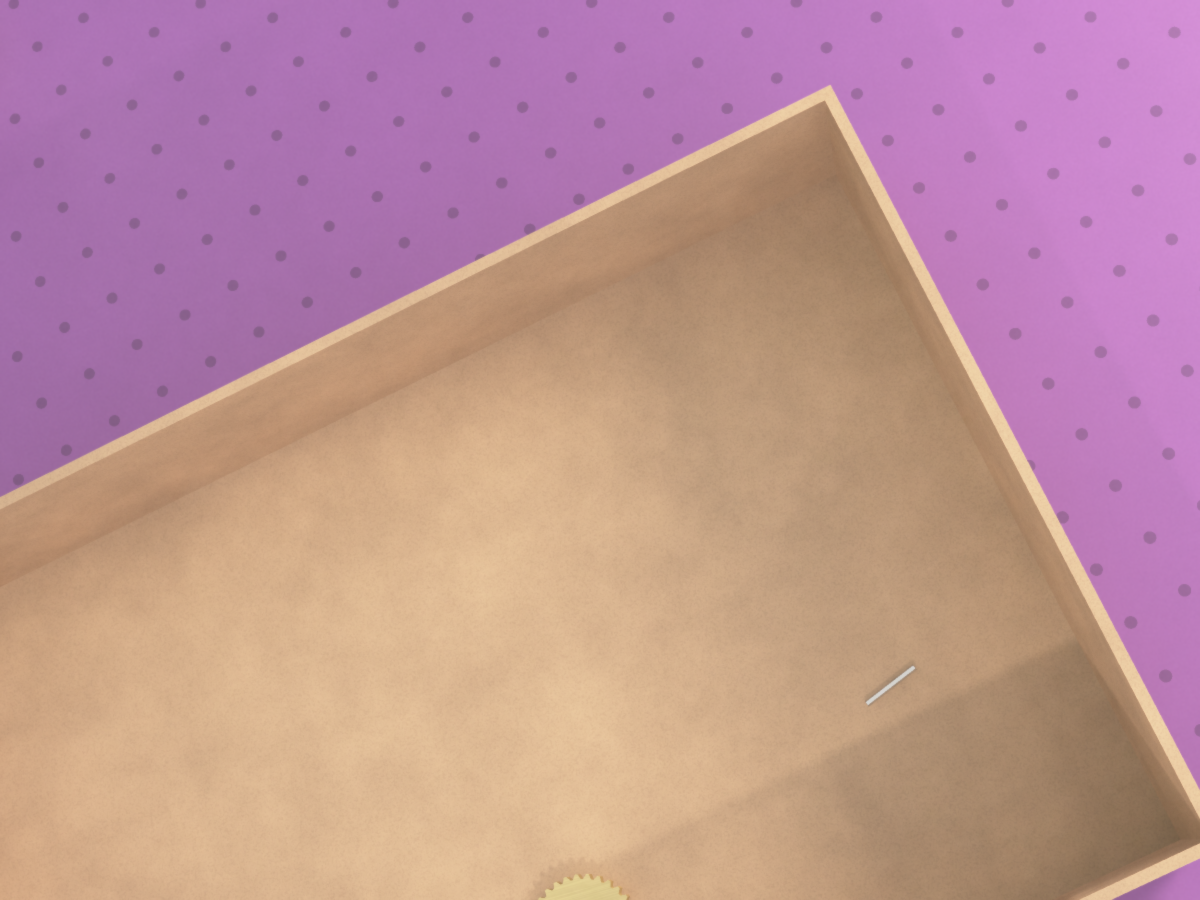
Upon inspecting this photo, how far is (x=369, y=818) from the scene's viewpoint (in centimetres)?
112.0

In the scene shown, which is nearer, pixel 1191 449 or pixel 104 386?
pixel 1191 449

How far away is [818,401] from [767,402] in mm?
27

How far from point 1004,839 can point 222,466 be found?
455 mm

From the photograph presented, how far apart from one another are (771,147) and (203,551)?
0.38m

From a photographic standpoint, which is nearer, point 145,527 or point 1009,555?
point 1009,555

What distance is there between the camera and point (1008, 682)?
108.2 centimetres

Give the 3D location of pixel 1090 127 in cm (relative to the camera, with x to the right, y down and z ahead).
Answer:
(26.1, -17.2, 113.1)

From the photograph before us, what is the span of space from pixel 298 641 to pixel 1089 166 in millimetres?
492

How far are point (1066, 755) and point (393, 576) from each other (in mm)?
363

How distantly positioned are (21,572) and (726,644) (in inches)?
15.35

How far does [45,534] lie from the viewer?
112.5 centimetres

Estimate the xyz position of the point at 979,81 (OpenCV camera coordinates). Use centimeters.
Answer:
(20.4, -19.9, 114.5)

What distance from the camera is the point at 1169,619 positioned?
107.8 centimetres

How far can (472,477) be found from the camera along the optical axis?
1145mm

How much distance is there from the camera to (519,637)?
1125mm

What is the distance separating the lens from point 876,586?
43.35 inches

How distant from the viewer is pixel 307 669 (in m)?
1.14

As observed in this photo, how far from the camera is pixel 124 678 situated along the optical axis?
1154 mm

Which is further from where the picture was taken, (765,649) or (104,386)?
(104,386)

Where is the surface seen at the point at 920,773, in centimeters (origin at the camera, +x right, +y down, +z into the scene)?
(16.3, 16.4, 108.0)
